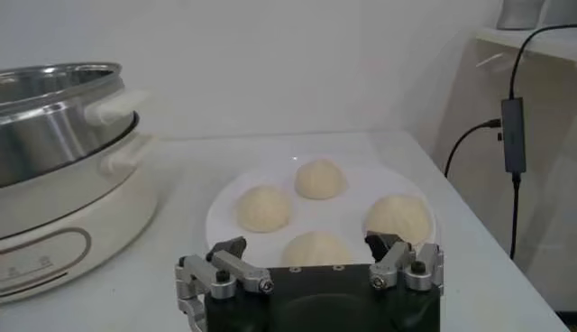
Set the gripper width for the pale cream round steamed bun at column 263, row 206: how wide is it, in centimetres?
Maybe 8.1 cm.
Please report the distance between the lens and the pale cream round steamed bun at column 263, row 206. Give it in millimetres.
Estimated at 433 mm.
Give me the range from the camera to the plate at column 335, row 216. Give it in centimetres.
The camera is 43.9 cm from the plate at column 335, row 216.
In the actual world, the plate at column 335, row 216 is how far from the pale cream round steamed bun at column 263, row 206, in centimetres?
~10.7 cm
